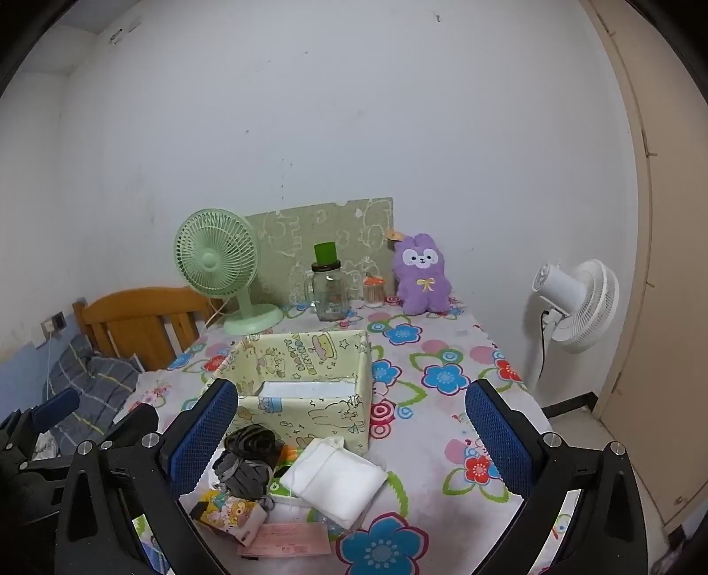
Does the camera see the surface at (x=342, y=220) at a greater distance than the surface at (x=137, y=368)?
nope

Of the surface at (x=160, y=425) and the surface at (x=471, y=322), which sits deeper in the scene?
the surface at (x=471, y=322)

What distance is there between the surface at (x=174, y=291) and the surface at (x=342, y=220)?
23 inches

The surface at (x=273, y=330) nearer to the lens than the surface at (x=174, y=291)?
yep

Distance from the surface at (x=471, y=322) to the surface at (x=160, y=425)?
26 inches

